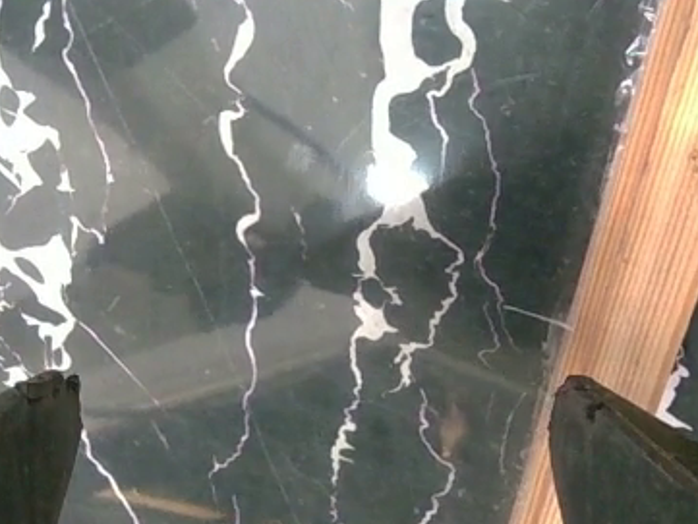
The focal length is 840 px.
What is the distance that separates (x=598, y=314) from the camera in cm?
17.1

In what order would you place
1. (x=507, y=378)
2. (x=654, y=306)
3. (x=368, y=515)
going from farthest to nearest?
(x=368, y=515)
(x=507, y=378)
(x=654, y=306)

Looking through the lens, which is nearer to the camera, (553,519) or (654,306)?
(654,306)

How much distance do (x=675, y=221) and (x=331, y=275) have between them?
0.075m

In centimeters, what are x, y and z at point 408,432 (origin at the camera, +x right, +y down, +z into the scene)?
(1.4, 4.1, 20.0)

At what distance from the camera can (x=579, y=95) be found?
16.2cm

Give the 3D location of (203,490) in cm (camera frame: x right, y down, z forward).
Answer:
(-4.0, 6.3, 22.8)

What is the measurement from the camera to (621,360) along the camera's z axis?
170mm

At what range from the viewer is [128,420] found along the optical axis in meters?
0.228

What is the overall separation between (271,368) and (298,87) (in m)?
0.069

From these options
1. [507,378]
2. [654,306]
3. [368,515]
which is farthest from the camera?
[368,515]

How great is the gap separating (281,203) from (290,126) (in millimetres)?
18

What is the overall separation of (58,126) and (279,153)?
0.057 meters

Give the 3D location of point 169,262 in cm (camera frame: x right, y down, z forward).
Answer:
(-4.4, 0.0, 20.5)

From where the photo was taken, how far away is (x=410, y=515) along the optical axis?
20.9cm

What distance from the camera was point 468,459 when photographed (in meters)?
0.198

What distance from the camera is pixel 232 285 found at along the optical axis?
20.2cm

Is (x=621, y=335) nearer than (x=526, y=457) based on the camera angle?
Yes

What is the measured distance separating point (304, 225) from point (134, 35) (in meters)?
0.056

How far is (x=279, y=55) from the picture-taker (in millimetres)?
178

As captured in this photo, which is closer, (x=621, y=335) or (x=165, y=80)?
(x=621, y=335)

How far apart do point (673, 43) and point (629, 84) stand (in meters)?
0.012

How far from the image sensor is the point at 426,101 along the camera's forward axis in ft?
0.563
